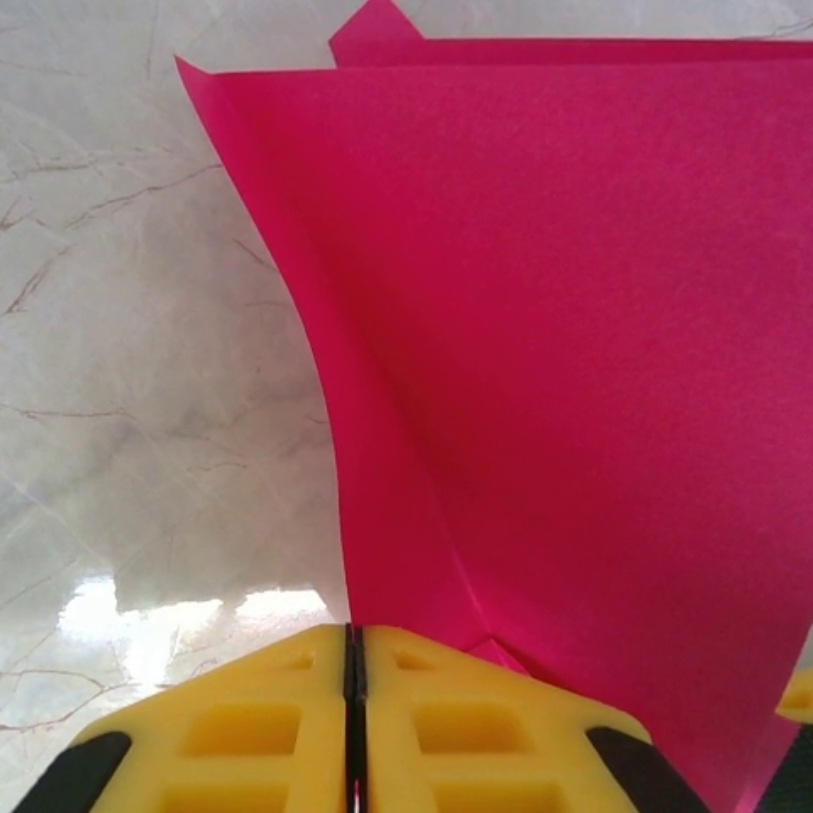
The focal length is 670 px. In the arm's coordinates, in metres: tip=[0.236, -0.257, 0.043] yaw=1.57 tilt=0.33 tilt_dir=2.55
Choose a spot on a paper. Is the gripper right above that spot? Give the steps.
Paper: pixel (598, 292)
Where the gripper would land: (324, 578)
Offset right in the picture ~ 0.048 m
Offset up in the picture ~ 0.050 m
Picture right, in the arm's axes = (cos(yaw), sin(yaw)) = (cos(1.57), sin(1.57)) = (0.001, 1.000)
Picture up, in the arm's axes = (-sin(yaw), cos(yaw)) = (-1.000, 0.001)
Move = offset right * picture right + offset up * picture up = 0.048 * (0.001, 1.000) + 0.050 * (-1.000, 0.001) = (-0.050, 0.048) m
Target = tip + move = (0.236, -0.257) + (-0.050, 0.048) = (0.186, -0.209) m
Length of the move = sqrt((-0.050)**2 + 0.048**2) = 0.069 m
Lined up (within 0.02 m)? 0.069 >= 0.02, so no
